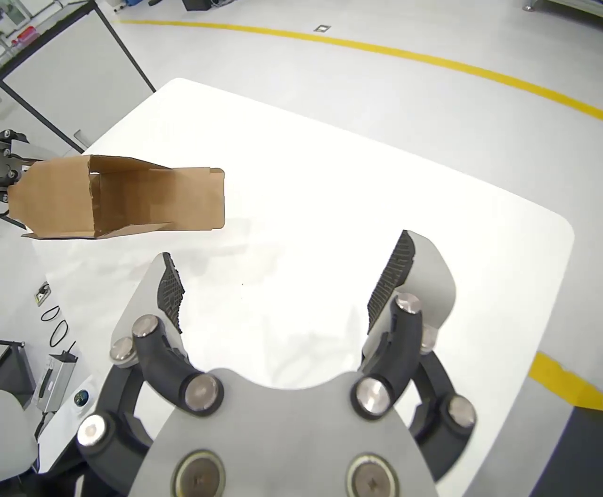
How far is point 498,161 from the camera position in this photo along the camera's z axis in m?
1.03

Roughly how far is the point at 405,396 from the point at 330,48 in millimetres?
2335

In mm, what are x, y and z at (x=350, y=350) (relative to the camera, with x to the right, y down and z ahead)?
(71, 132, 272)

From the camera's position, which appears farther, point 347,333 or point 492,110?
point 492,110

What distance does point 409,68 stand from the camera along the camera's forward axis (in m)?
1.45

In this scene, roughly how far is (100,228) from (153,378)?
0.784 feet

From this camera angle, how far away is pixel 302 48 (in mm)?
1867

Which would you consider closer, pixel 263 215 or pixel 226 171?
pixel 263 215

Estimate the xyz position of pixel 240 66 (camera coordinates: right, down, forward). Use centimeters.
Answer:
(-46.3, -158.4, 197.3)

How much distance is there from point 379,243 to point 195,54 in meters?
3.05

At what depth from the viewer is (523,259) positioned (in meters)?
0.27

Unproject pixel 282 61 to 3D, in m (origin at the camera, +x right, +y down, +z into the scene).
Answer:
(-0.073, -1.532, 1.850)

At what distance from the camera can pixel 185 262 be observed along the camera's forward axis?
38.2cm

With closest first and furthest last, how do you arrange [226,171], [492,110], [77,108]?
1. [226,171]
2. [77,108]
3. [492,110]

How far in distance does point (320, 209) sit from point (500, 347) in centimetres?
28.8

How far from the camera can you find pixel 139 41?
2.93 meters

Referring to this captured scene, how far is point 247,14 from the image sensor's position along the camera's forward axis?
2499 millimetres

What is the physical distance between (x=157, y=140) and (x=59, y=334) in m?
1.27

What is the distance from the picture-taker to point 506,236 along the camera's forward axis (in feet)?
0.93

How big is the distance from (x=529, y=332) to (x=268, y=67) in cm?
231.7

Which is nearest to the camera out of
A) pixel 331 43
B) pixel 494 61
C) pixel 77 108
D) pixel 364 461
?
pixel 364 461

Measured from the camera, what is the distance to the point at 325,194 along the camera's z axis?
14.84 inches
